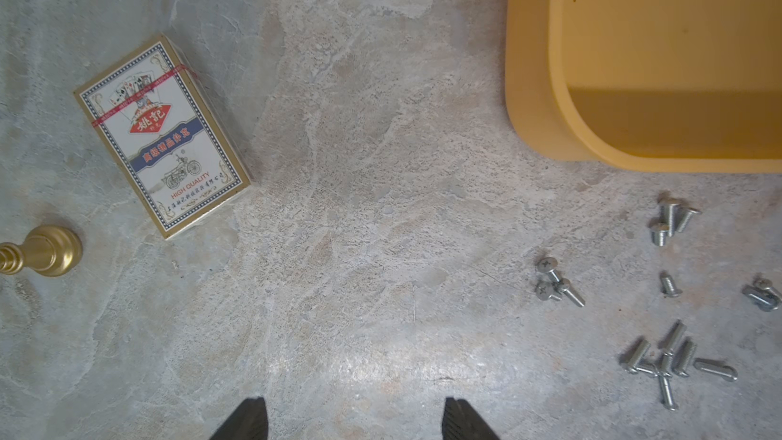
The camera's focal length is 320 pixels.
The distance from the camera to the screws located at column 665, row 364 is 212 millimeters.
The side-to-side move that centers the gripper on the screws located at column 665, row 364 is 204 millimeters right.
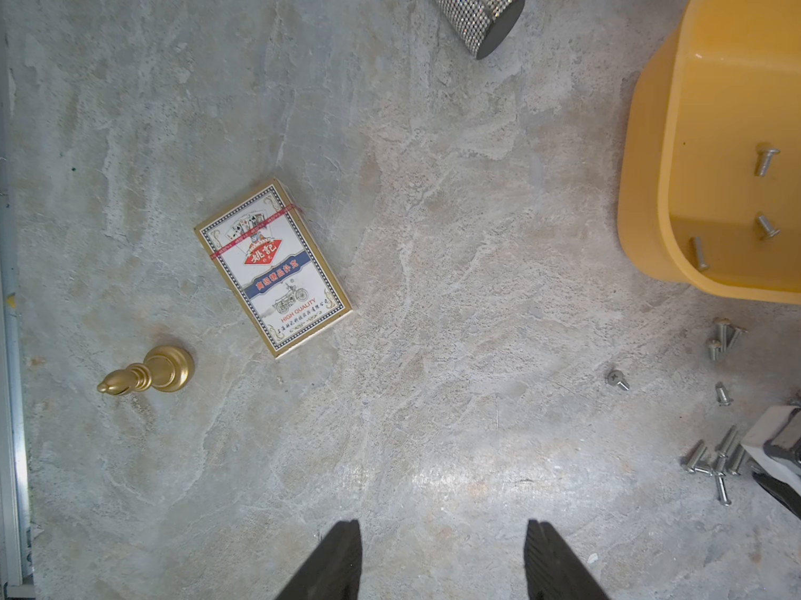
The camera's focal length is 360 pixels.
The distance from the camera to the glittery tube located at column 482, row 22 is 195 millimeters.
The side-to-side move that centers the gripper on the glittery tube located at column 482, row 22 is 18 millimeters right.
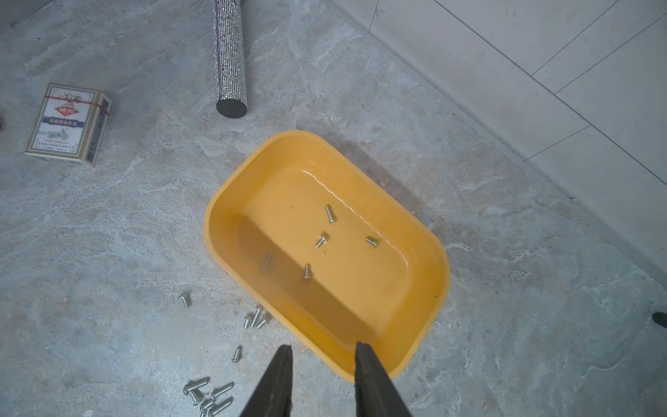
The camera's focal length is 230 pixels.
The distance from the camera to the yellow storage box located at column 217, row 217 is 251 millimeters.
The side-to-side move that centers the gripper on the yellow storage box is 116 millimeters left.
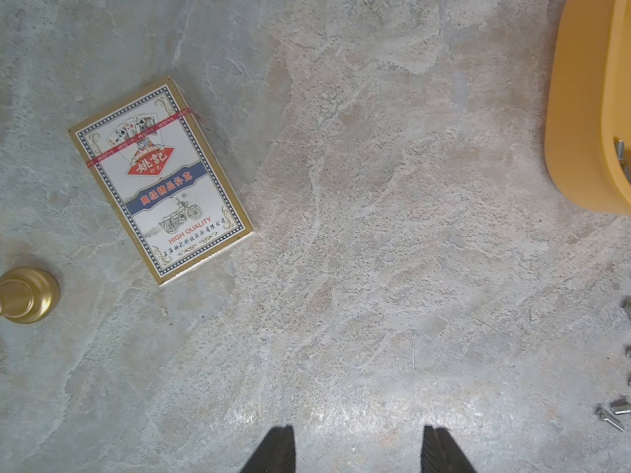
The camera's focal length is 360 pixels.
The distance from the camera to the playing-card pack located at column 162, row 181 is 185 millimeters.
The side-to-side move that centers the gripper on the playing-card pack located at column 162, row 181 is 105 millimeters left.
